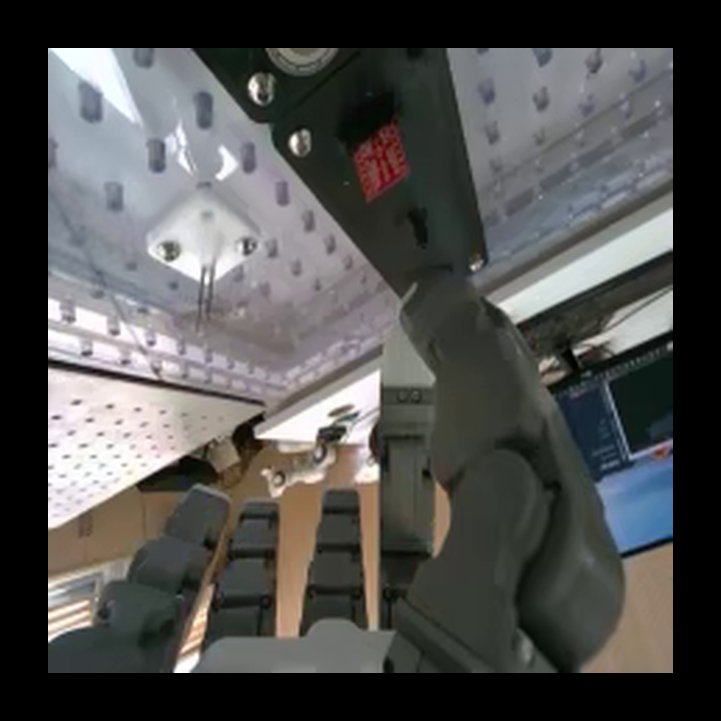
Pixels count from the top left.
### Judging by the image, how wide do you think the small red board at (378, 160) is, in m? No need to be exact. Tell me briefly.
Something like 0.02 m.

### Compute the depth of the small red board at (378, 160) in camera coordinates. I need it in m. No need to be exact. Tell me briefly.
Maybe 0.16 m.

